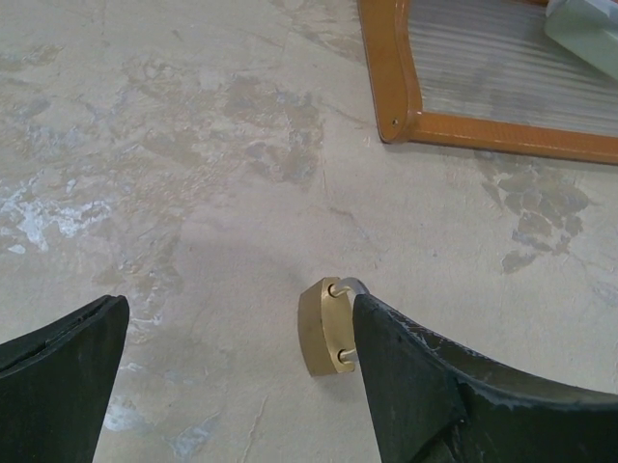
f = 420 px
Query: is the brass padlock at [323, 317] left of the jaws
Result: no
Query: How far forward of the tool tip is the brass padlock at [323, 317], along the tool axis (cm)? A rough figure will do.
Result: approximately 3 cm
